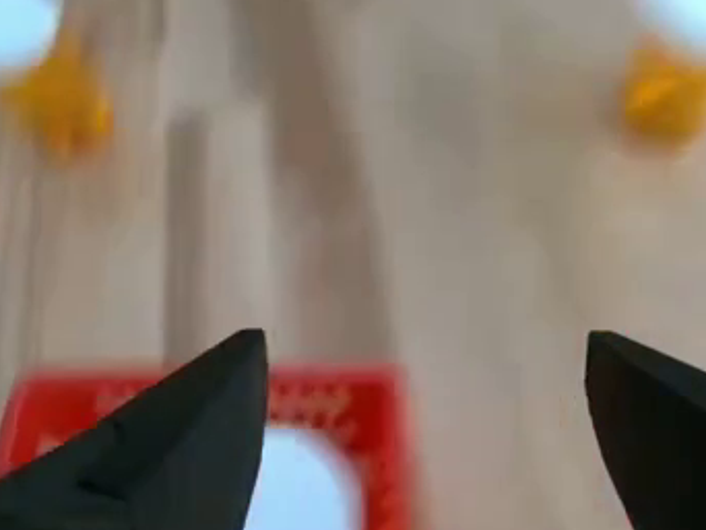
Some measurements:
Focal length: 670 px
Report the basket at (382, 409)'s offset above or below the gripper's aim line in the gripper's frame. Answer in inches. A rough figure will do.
2 inches down.
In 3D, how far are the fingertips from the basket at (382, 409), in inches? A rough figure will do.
Approximately 3 inches.
